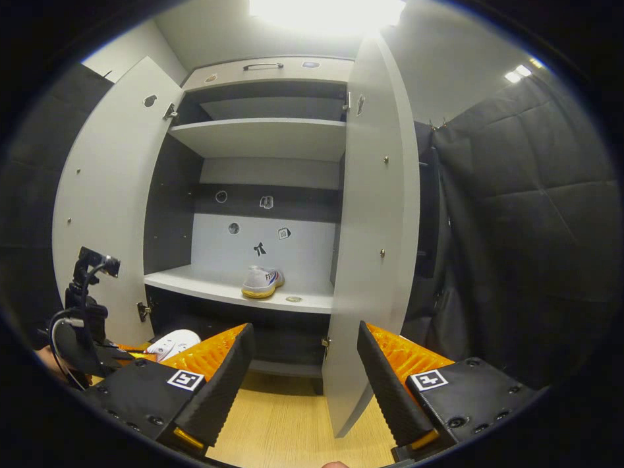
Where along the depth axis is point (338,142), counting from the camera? I'd estimate 0.526 meters.
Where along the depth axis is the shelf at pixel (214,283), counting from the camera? I'd estimate 0.496 meters.
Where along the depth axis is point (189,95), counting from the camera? I'd estimate 0.417 meters.
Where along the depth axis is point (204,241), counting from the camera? I'd estimate 0.675 meters.
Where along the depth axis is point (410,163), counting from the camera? I'd estimate 0.148 meters.
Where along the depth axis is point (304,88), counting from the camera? I'd estimate 0.447 meters.
